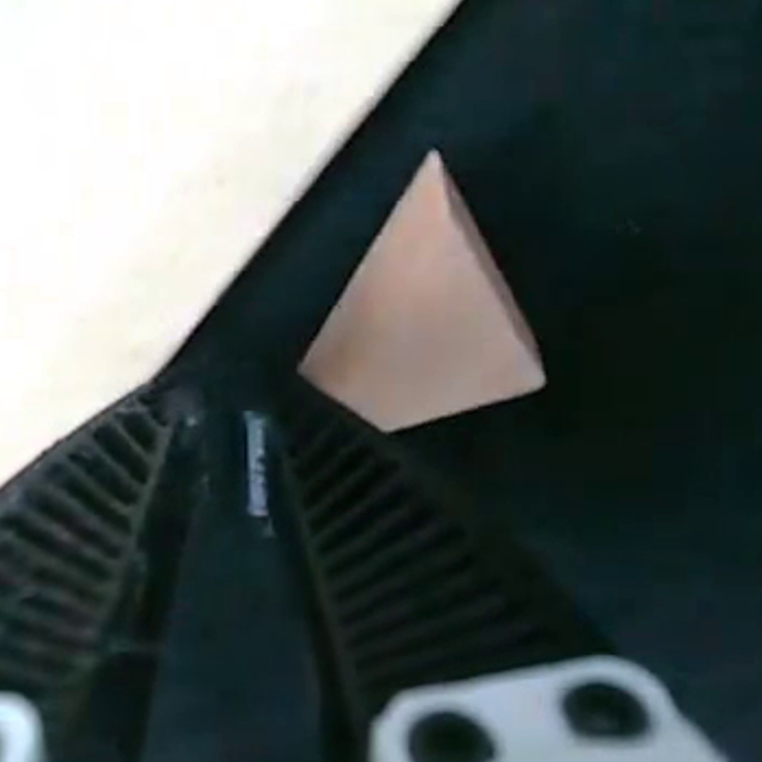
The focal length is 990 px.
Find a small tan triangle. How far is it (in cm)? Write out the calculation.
Pixel: (424, 315)
Edge pixels: (299, 369), (496, 265)
Span in the image = √((496 − 299)² + (369 − 265)²) = 223 px
True span ≈ 2.6 cm
Depth = focal length × true span / span in the image = 990 × 2.6 / 223 = 11.5 cm
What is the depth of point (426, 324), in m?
0.11
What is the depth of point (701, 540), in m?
0.13
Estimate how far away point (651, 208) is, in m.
0.11
